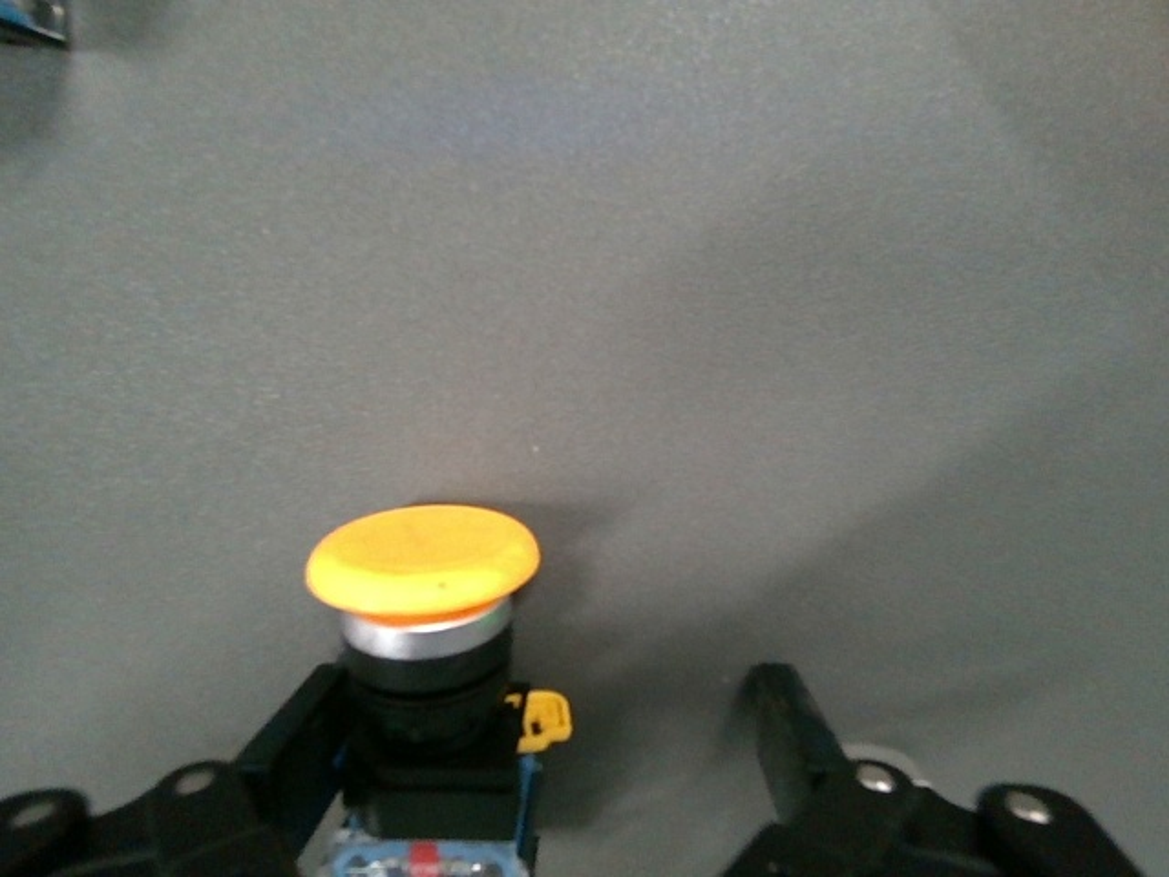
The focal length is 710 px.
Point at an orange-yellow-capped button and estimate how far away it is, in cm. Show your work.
Position in the image: (411, 565)
Edge pixels: (307, 584), (536, 543)
Size in the image = √((536 - 307)² + (584 - 543)²) = 233 px
True size ≈ 3.9 cm
Depth = focal length × true size / size in the image = 710 × 3.9 / 233 = 11.9 cm
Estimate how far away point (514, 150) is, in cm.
13.0
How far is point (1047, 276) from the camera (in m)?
0.133
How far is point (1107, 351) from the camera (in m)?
0.136
